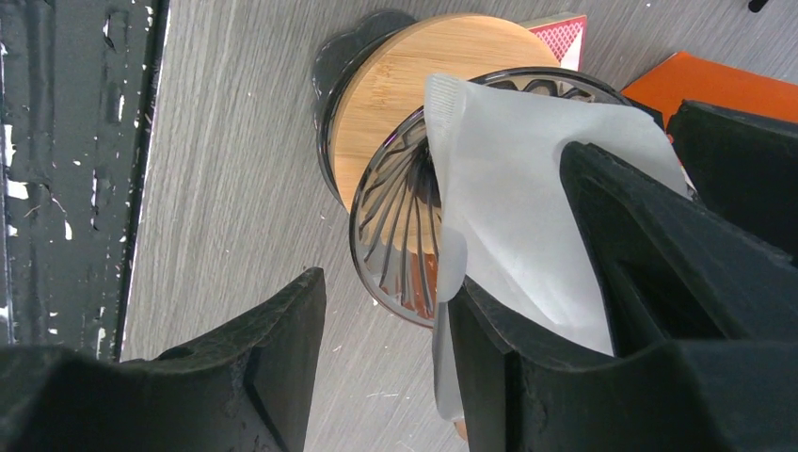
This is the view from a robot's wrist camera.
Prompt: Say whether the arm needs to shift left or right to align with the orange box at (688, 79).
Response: The answer is right.

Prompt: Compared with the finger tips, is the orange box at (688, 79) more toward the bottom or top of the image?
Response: The orange box at (688, 79) is closer to the top edge than the finger tips.

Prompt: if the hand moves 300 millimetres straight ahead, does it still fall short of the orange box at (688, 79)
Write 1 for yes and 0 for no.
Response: 0

